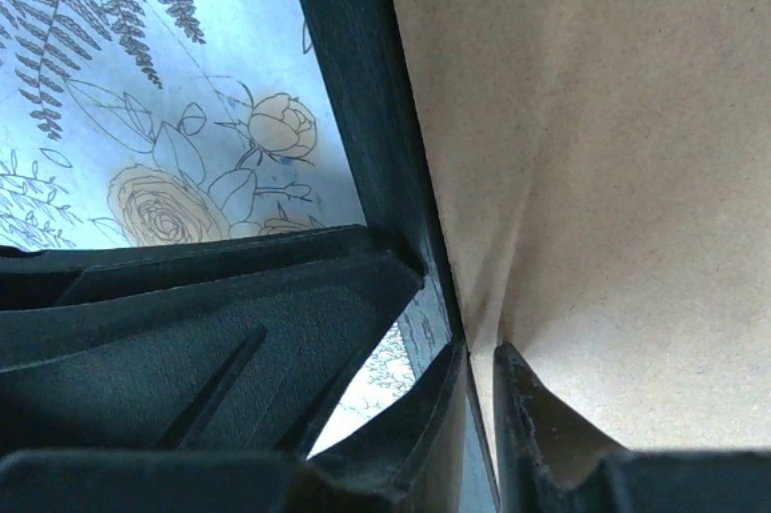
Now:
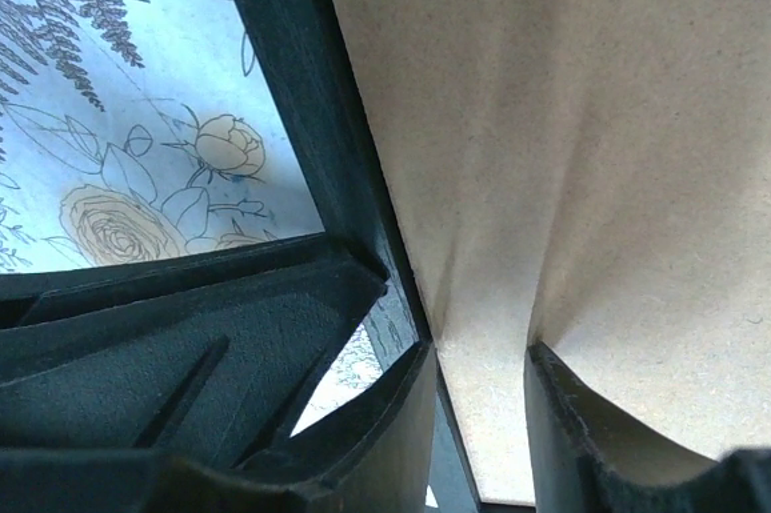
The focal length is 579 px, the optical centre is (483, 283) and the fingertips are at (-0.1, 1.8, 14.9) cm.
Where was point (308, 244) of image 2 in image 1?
[348, 234]
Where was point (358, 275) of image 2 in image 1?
[395, 270]
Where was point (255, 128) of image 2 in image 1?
[309, 108]
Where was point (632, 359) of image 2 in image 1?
[671, 368]
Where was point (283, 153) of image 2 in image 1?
[333, 136]
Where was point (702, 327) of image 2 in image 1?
[747, 335]
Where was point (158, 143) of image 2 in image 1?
[211, 122]
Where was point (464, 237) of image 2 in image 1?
[505, 231]
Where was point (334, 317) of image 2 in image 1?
[370, 312]
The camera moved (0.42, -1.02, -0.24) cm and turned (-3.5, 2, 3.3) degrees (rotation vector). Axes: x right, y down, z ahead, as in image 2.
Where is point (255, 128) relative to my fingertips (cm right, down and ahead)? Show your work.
Match in image 1: (309, 108)
Lens distortion: small
Corrected for the turn = (309, 108) rotated by (3.5, -2, -3.3) degrees = (272, 78)
Parallax in y = 78 − 128 = -50 px
Pixels from centre = 78 − 283 = -205 px
Depth = (focal length × move down − pixels from centre × move ahead) ÷ parallax = (579 × (-1.02) − (-205) × (-0.24)) ÷ (-50) = (-590.58 − 49.2) ÷ (-50) = -639.78 ÷ (-50) = 12.8 cm
Right of the camera = (x − centre x) × depth ÷ focal length = (255 − 483) × 12.8 ÷ 579 = -5.0 cm
Down from the camera = (y − centre y) × depth ÷ focal length = (128 − 283) × 12.8 ÷ 579 = -3.4 cm
From the fingertips = (right, down, depth) − fingertips = (-5.0, -3.4, 12.8) − (-0.1, 1.8, 14.9) = (-4.9, -5.2, -2.1) cm
Is that point where the fingertips would close? no
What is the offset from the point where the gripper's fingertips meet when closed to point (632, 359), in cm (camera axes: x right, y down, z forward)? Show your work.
Match in image 1: (671, 368)
Lens distortion: small
Corrected for the turn = (671, 368) rotated by (3.5, -2, -3.3) degrees = (651, 321)
Parallax in y = 321 − 359 = -38 px
Pixels from centre = 321 − 283 = 38 px
Depth = (focal length × move down − pixels from centre × move ahead) ÷ parallax = (579 × (-1.02) − 38 × (-0.24)) ÷ (-38) = (-590.58 − (-9.12)) ÷ (-38) = -581.46 ÷ (-38) = 15.3 cm
Right of the camera = (x − centre x) × depth ÷ focal length = (632 − 483) × 15.3 ÷ 579 = 3.9 cm
Down from the camera = (y − centre y) × depth ÷ focal length = (359 − 283) × 15.3 ÷ 579 = 2.0 cm
From the fingertips = (right, down, depth) − fingertips = (3.9, 2.0, 15.3) − (-0.1, 1.8, 14.9) = (4.0, 0.2, 0.4) cm
Is that point where the fingertips would close? maybe
